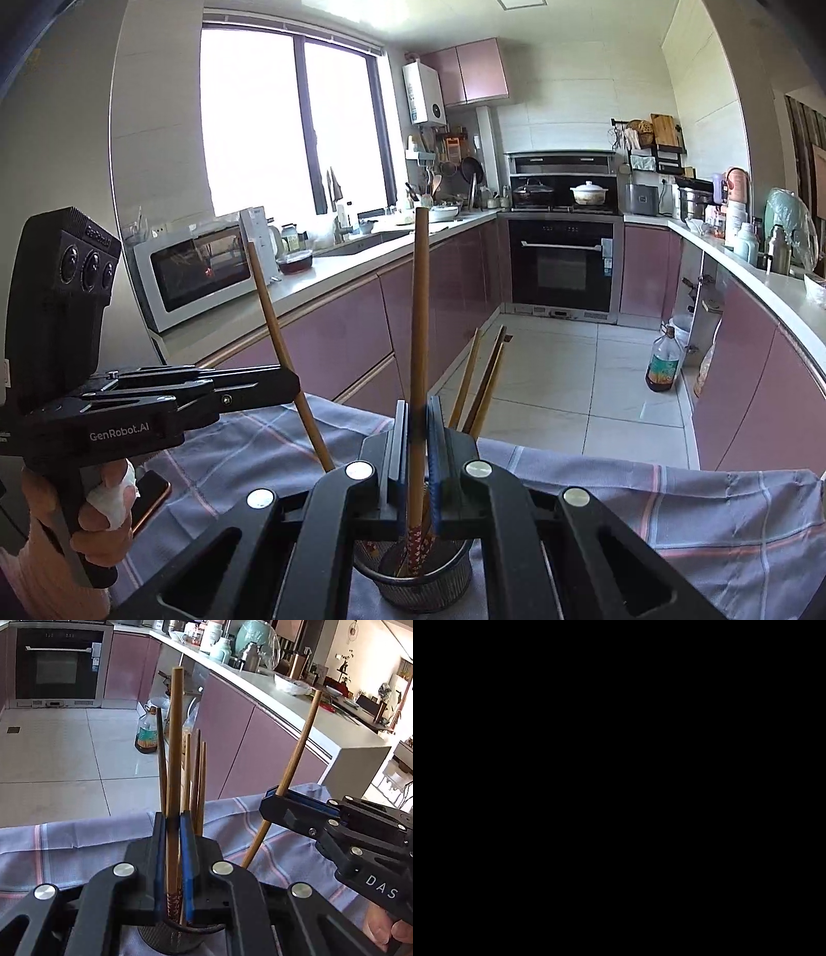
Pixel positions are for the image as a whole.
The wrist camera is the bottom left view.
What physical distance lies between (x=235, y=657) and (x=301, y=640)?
117.07 inches

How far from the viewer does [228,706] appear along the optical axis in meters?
1.160

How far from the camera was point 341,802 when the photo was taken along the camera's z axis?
0.191m

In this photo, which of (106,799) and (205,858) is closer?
(205,858)

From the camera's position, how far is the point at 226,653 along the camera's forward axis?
1387 millimetres

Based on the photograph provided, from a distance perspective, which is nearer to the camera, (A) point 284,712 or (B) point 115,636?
(A) point 284,712

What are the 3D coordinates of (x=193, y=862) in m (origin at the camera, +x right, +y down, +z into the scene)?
(-0.004, 0.027, 0.090)

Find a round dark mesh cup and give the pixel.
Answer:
[169,941]

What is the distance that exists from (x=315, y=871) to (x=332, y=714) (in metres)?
0.931

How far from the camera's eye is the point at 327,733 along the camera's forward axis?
0.801 m

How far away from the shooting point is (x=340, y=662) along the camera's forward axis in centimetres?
399.7

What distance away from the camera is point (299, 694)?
1078 millimetres

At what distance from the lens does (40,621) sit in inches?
54.97

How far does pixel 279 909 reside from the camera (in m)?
0.076

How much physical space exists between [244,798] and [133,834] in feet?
0.776

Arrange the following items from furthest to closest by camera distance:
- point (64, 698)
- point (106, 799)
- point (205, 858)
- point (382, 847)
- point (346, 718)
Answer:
point (64, 698) → point (106, 799) → point (346, 718) → point (382, 847) → point (205, 858)

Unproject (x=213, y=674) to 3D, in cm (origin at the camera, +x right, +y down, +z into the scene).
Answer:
(4.8, -58.5, 123.9)

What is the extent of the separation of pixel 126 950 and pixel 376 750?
1.109 meters
